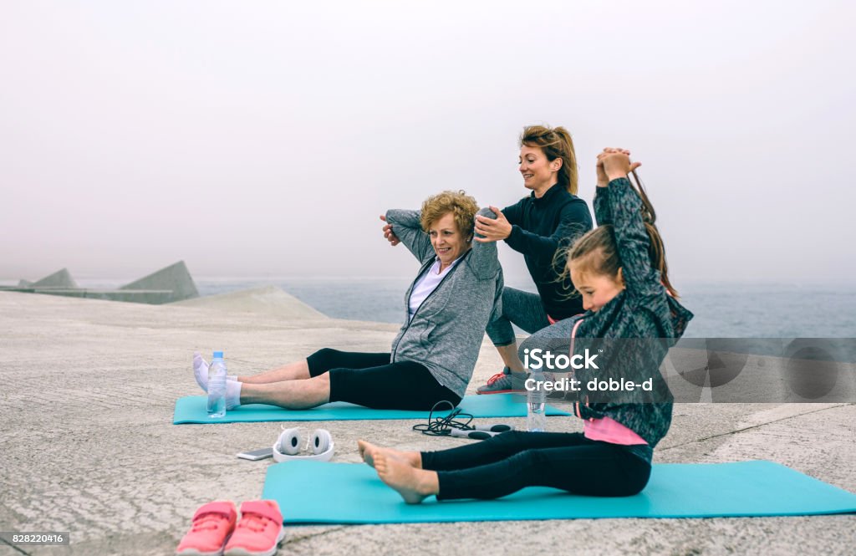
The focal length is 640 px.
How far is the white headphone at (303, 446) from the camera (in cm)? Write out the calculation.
Edges: (271, 448), (334, 446)
True size across the line of sight: about 27.7 cm
Size in the image = sqrt((334 - 271)^2 + (448 - 446)^2) = 63 px
Distance = focal length * true size / size in the image = 640 * 27.7 / 63 = 281.4 cm
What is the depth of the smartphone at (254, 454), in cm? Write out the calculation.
Edges: (236, 457), (273, 450)
True size across the line of sight: about 16.3 cm
Size in the image = sqrt((273 - 236)^2 + (457 - 450)^2) = 38 px
Distance = focal length * true size / size in the image = 640 * 16.3 / 38 = 274.5 cm
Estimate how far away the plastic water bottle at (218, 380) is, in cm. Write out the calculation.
Edges: (217, 351), (216, 417)
True size across the line of sight: about 38.3 cm
Size in the image = sqrt((217 - 216)^2 + (417 - 351)^2) = 66 px
Distance = focal length * true size / size in the image = 640 * 38.3 / 66 = 371.4 cm
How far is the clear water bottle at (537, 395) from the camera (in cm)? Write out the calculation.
Edges: (535, 368), (536, 431)
True size across the line of sight: about 35.4 cm
Size in the image = sqrt((536 - 535)^2 + (431 - 368)^2) = 63 px
Distance = focal length * true size / size in the image = 640 * 35.4 / 63 = 359.6 cm
